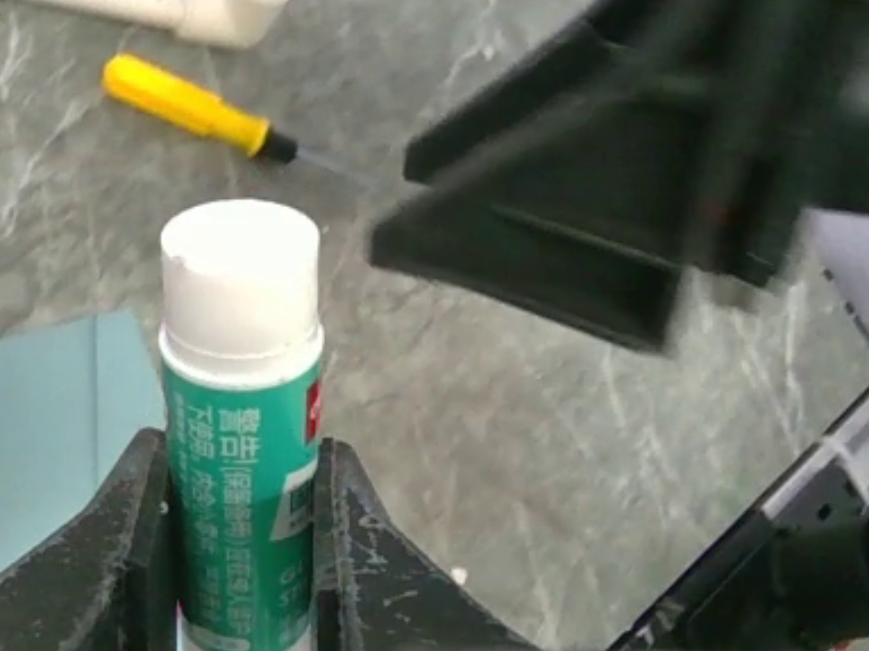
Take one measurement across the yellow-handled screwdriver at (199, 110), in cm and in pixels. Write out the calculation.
Actual size ≈ 14.1 cm
Edge pixels: (103, 68), (352, 178)
Apparent size = √((352 − 103)² + (178 − 68)²) = 272 px
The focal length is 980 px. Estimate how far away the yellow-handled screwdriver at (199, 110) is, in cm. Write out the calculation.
Depth = focal length × actual size ÷ apparent size = 980 × 14.1 ÷ 272 = 50.8 cm
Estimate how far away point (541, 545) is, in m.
0.488
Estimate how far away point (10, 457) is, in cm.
37.5
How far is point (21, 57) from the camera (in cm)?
45.1
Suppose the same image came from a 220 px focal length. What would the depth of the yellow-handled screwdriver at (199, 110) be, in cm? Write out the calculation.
Depth = focal length × actual size ÷ apparent size = 220 × 14.1 ÷ 272 = 11.4 cm
